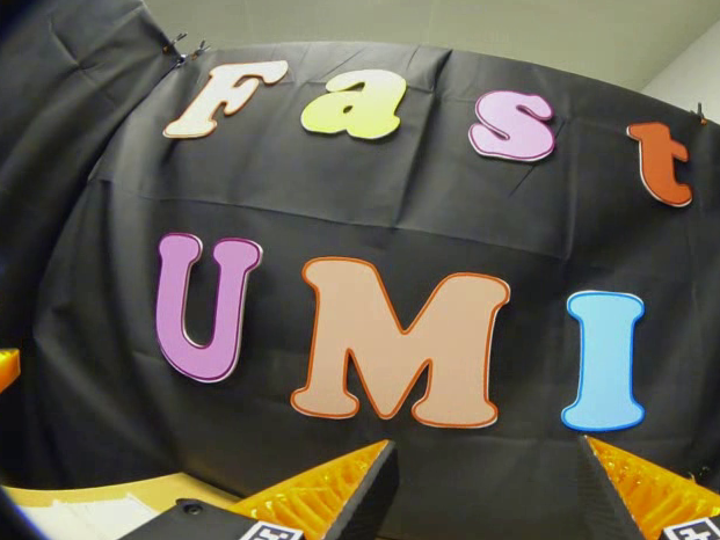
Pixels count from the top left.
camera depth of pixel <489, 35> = 213.0 cm.
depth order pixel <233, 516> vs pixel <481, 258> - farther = Pixel <481, 258>.
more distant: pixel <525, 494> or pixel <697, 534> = Pixel <525, 494>.
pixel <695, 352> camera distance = 55.6 cm.
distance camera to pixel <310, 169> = 77.7 cm.
